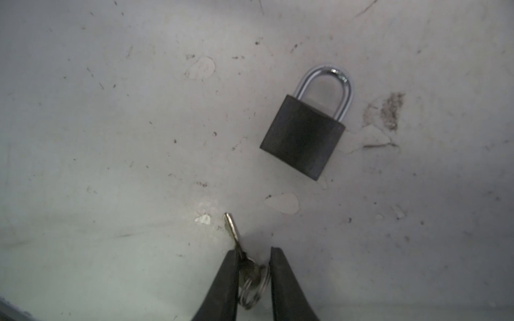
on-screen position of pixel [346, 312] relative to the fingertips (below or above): Below.
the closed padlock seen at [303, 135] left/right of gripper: Right.
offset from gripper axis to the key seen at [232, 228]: Left by 0.011 m, then up by 0.009 m.
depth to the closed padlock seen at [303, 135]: 0.084 m.
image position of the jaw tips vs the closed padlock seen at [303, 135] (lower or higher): Lower.
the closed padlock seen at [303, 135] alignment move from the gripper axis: Right by 0.024 m, then up by 0.057 m.
